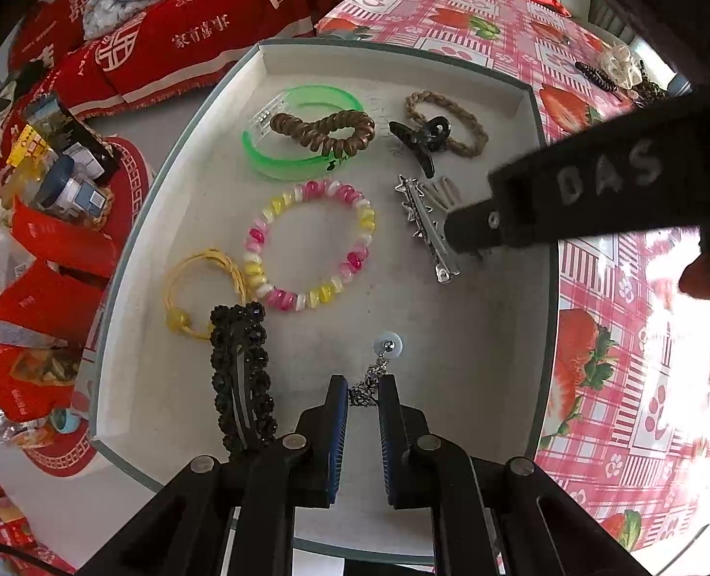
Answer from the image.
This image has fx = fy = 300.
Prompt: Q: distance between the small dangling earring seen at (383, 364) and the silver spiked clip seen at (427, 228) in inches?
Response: 2.8 inches

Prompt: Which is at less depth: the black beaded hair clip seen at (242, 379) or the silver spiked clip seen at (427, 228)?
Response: the black beaded hair clip

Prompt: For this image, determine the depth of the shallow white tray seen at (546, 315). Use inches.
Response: 4.6 inches

